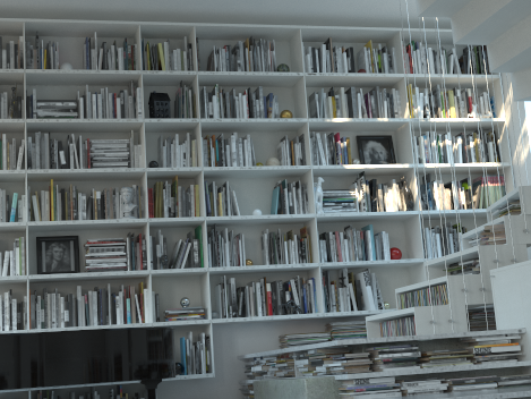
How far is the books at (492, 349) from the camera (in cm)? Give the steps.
Opposite edges: (472, 350), (521, 348)
Real size ≈ 27.6 cm
Size in the image = √((521 - 472)² + (350 - 348)²) = 49 px
Focal length ≈ 1000 px
Depth = focal length × real size / size in the image = 1000 × 27.6 / 49 = 563.3 cm
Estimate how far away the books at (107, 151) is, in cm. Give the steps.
Opposite edges: (91, 151), (127, 150)
Real size ≈ 26.2 cm
Size in the image = √((127 - 91)² + (151 - 150)²) = 36 px
Depth = focal length × real size / size in the image = 1000 × 26.2 / 36 = 727.8 cm
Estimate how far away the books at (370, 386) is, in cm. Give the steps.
Opposite edges: (340, 388), (400, 386)
Real size ≈ 31.5 cm
Size in the image = √((400 - 340)² + (388 - 386)²) = 60 px
Depth = focal length × real size / size in the image = 1000 × 31.5 / 60 = 525.0 cm
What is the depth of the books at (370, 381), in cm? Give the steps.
Opposite edges: (341, 383), (395, 379)
Real size ≈ 28.2 cm
Size in the image = √((395 - 341)² + (383 - 379)²) = 54 px
Depth = focal length × real size / size in the image = 1000 × 28.2 / 54 = 522.2 cm
